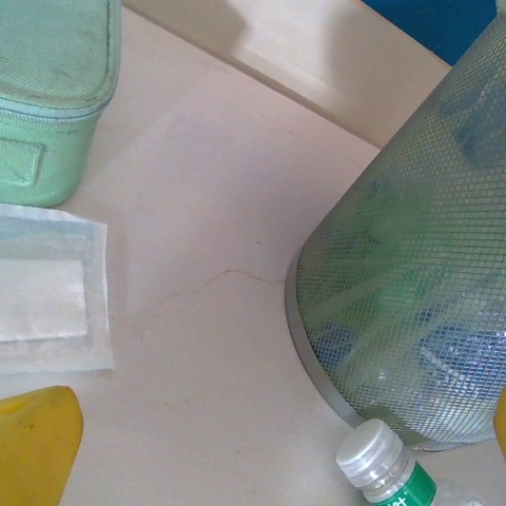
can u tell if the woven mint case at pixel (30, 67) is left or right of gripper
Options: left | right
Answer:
left
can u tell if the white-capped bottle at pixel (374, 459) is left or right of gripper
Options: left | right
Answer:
right
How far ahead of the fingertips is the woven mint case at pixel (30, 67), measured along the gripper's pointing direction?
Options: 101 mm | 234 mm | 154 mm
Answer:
154 mm
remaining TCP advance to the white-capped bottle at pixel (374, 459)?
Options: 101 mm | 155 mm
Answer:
101 mm
